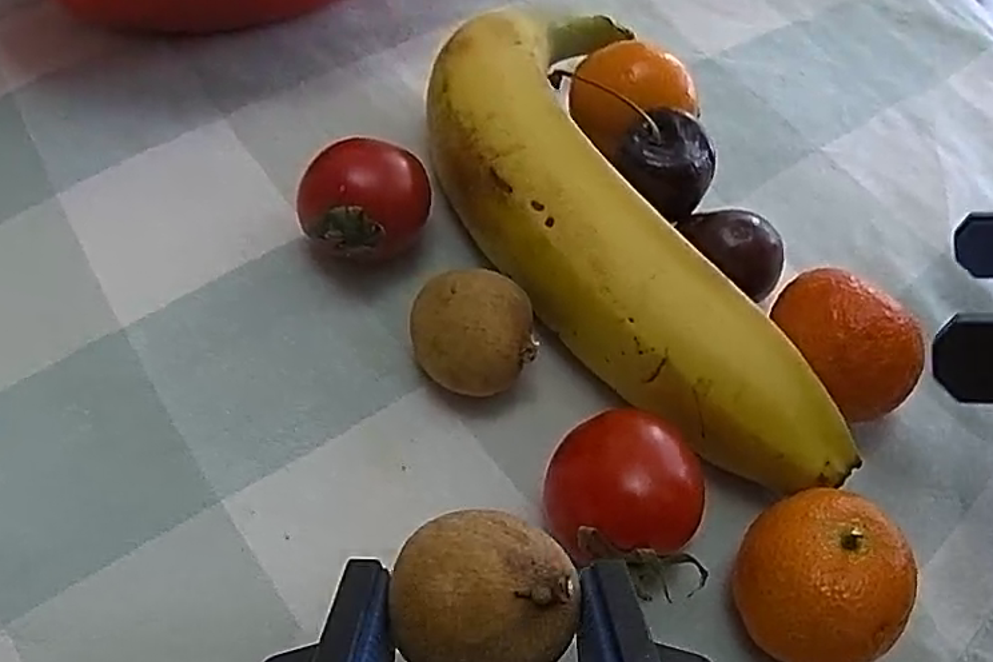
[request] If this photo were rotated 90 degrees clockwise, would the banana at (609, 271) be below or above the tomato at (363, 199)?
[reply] below
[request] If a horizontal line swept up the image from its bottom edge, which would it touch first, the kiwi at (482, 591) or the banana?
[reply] the kiwi
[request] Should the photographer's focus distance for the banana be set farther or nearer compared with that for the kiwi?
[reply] farther
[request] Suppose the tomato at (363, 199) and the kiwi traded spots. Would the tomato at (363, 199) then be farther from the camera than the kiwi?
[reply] no
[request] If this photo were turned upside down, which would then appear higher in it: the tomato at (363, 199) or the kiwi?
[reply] the kiwi
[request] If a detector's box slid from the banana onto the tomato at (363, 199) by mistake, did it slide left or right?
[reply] left
